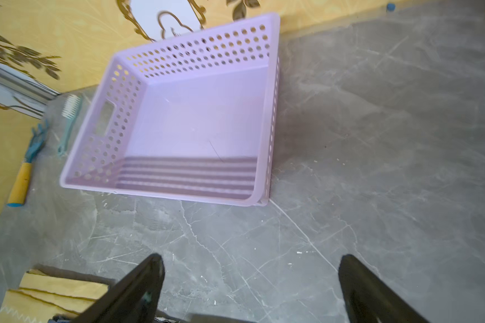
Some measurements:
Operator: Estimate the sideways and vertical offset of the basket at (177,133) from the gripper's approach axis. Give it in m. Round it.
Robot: left 0.14 m / down 0.04 m
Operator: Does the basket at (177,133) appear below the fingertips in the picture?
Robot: no
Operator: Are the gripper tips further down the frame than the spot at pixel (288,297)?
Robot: no
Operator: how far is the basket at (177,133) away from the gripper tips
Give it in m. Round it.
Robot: ~0.31 m
